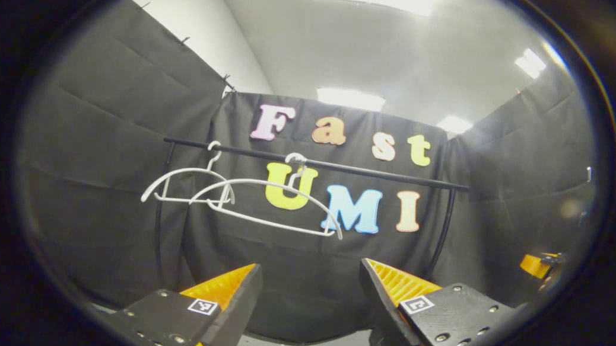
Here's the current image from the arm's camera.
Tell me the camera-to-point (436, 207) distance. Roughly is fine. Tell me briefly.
Point (436, 207) has a depth from the camera of 1073 millimetres.
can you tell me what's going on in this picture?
a gripper with two yellow-and-black fingers faces a black rack holding two empty white hangers, with colourful letters spelling "fast umi" on a dark curtain behind it.
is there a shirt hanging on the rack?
no, there isn't
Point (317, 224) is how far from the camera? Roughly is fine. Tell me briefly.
The estimated depth of point (317, 224) from the camera is 1116 millimetres.
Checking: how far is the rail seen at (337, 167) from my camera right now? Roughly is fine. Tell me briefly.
Seen from the camera, the rail seen at (337, 167) lies at a depth of 446 millimetres.
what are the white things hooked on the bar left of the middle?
clothes hangers
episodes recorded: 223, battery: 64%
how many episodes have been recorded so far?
223 episodes have been recorded so far.
